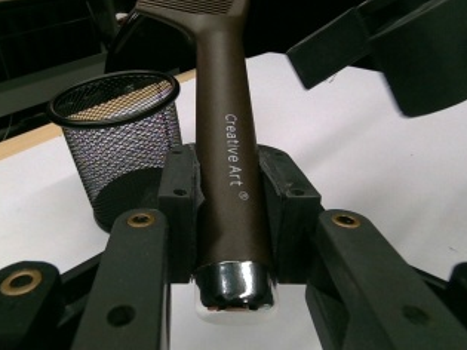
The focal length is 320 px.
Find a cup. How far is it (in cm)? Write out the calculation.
Position in the image: (110, 157)
Edge pixels: (76, 165), (176, 119)
Span in the image = √((176 − 76)² + (165 − 119)²) = 110 px
True span ≈ 7.4 cm
Depth = focal length × true span ÷ span in the image = 320 × 7.4 ÷ 110 = 21.5 cm
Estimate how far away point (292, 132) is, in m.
0.346
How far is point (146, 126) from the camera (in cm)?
19.9
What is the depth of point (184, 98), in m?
0.445
